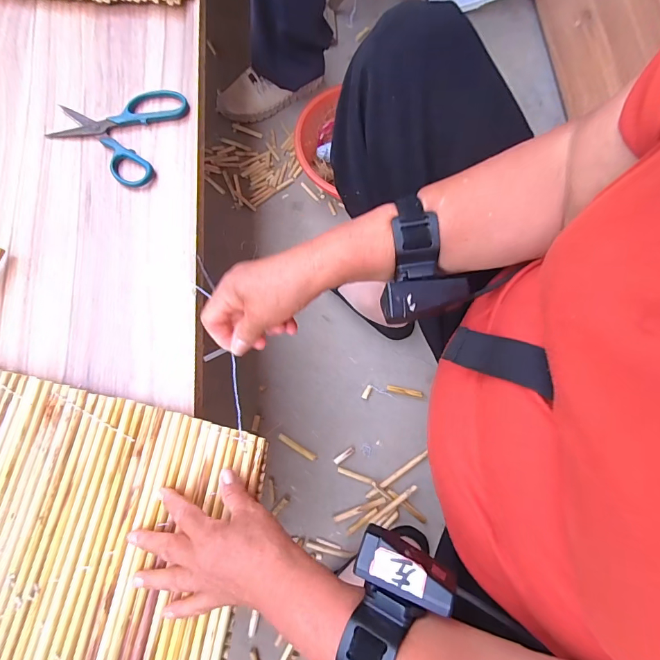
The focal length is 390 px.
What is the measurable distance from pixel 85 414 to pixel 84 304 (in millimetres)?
136

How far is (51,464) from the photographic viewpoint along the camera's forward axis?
0.39 meters

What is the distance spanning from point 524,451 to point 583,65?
93.0 cm

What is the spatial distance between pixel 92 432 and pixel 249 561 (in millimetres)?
215

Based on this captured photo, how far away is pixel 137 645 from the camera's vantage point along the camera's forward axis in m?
0.36

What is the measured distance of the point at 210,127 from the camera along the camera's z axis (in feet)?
2.72

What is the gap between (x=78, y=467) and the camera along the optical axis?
388mm

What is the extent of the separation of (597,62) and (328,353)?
811 millimetres

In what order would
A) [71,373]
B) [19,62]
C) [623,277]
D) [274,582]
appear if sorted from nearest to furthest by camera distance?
[623,277]
[274,582]
[71,373]
[19,62]

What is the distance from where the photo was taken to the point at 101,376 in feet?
1.44

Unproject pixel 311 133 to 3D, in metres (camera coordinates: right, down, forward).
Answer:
(-0.038, -0.409, 0.808)

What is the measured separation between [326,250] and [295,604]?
265 millimetres

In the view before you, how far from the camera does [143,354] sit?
44.7cm

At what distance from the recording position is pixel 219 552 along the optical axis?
313 millimetres

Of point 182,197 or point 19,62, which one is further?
point 19,62

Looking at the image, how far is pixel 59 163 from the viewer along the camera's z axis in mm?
506

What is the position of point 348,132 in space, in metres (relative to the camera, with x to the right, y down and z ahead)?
(0.020, -0.213, 0.419)

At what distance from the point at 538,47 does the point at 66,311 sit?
1.03 m

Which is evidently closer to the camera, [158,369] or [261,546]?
[261,546]

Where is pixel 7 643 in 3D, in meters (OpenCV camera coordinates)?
(-0.292, 0.283, 0.351)

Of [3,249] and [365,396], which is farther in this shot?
[365,396]

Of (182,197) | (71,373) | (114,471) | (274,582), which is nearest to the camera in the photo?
(274,582)

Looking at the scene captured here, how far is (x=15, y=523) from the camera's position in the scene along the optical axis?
37.7 centimetres
